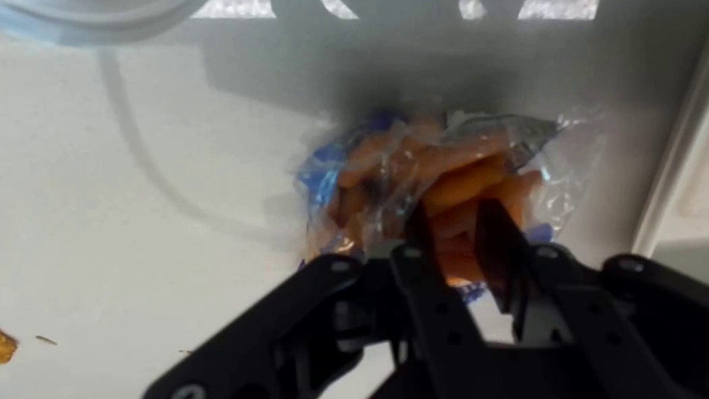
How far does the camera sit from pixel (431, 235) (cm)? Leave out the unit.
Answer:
14.2
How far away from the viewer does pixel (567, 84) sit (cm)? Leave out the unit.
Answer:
16.1
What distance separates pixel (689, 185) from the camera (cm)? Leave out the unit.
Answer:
18.9
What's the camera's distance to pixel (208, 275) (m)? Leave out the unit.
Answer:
0.223
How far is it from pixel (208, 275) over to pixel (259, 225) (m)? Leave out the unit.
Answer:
0.041
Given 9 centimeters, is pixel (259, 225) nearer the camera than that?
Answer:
no
